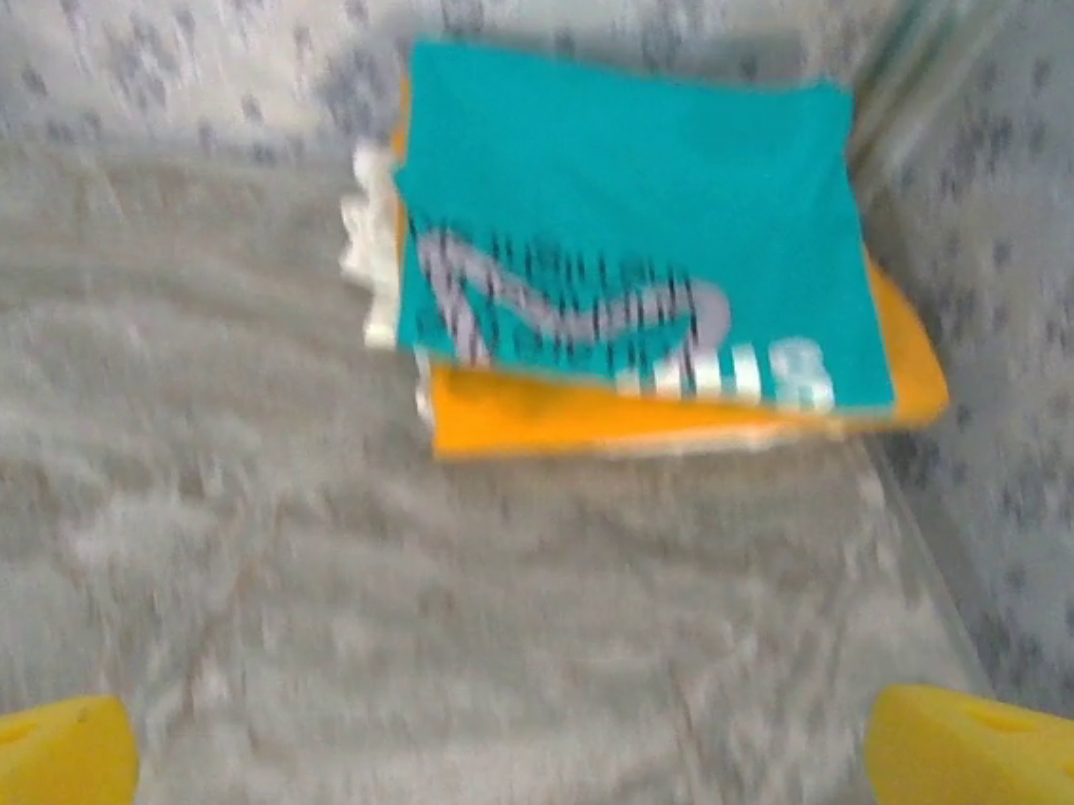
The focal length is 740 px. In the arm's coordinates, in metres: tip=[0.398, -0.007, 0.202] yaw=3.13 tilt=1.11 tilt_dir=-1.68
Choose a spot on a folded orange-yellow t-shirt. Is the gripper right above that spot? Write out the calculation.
Folded orange-yellow t-shirt: at (680, 422)
Where the gripper would land: below the image
Gap right in the image: about 0.113 m
Gap up in the image: about 0.182 m
Image right, in the arm's axes = (cos(yaw), sin(yaw)) = (cos(3.13), sin(3.13)) = (-1.000, 0.012)
Image up, in the arm's axes = (-sin(yaw), cos(yaw)) = (-0.012, -1.000)
Move = gap right * image right + gap up * image up = 0.113 * (-1.000, 0.012) + 0.182 * (-0.012, -1.000) = (-0.115, -0.181) m
New position = tip + move = (0.398, -0.007) + (-0.115, -0.181) = (0.283, -0.188) m
Distance to move = sqrt((-0.115)^2 + (-0.181)^2) = 0.214 m
Lined up (within 0.02 m)? 0.214 >= 0.02, so no
